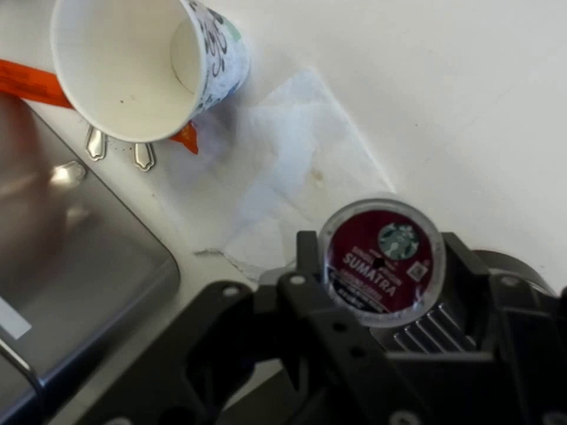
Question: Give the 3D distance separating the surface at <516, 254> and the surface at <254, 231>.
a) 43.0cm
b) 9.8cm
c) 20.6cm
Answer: c

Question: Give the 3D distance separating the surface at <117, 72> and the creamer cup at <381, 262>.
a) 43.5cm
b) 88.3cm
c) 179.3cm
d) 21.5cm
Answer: d

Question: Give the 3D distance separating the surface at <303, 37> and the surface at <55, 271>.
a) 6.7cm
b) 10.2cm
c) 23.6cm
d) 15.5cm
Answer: c

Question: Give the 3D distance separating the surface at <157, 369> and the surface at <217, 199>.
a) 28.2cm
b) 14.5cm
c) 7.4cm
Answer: a

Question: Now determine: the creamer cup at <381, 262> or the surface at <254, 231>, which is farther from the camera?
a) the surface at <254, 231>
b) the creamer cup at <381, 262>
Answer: a

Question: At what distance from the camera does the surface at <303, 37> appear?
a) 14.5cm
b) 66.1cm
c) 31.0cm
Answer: c

